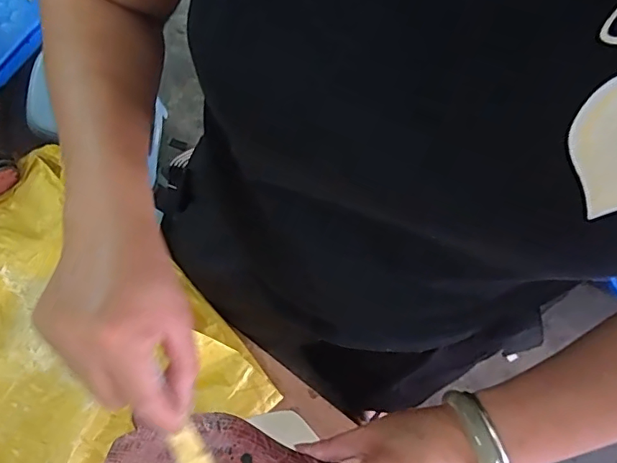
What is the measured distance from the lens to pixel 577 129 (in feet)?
0.660

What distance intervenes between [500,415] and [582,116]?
0.225 metres

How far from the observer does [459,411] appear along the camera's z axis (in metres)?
0.356

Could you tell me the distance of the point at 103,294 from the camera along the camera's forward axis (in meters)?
0.239

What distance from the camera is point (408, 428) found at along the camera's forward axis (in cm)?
35.1

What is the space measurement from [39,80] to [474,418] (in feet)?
3.845

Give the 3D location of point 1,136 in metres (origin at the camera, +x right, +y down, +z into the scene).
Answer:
(-0.402, -0.125, 0.606)

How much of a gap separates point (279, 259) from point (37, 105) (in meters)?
0.989

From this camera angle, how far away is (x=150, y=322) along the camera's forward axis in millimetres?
244

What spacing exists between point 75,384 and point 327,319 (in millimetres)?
336

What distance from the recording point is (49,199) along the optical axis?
0.601m

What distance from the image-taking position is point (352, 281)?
1.165 feet

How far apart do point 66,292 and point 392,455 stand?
23.8 centimetres

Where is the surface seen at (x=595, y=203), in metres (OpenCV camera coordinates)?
(0.101, -0.008, 0.207)

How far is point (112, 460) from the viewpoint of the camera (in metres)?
0.346

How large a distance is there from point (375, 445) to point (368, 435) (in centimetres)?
1.1

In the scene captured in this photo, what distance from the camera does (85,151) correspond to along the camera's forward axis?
0.300m

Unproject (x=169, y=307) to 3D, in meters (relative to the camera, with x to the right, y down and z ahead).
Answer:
(-0.077, 0.042, 0.259)
